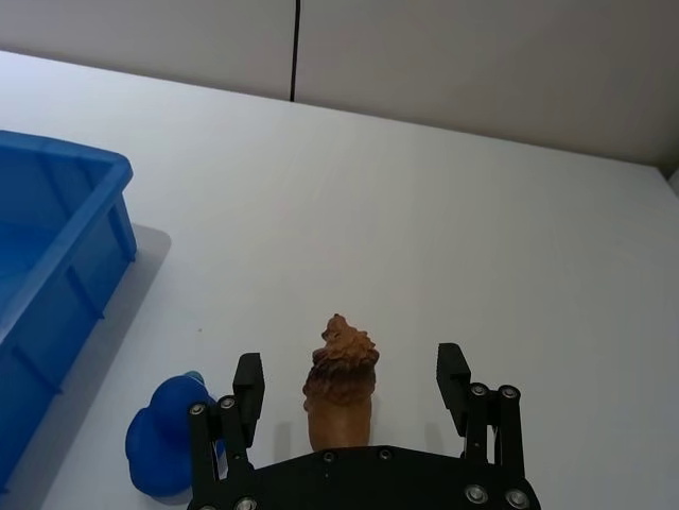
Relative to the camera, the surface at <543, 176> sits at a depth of 42.6 centimetres.
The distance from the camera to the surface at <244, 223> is 32.4 centimetres.
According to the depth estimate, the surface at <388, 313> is 28.8 centimetres from the camera.
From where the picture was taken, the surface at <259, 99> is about 44.1 centimetres away.
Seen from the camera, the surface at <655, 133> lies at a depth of 44.4 centimetres.
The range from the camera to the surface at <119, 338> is 24.8 centimetres.
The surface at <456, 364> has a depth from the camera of 15.9 centimetres.
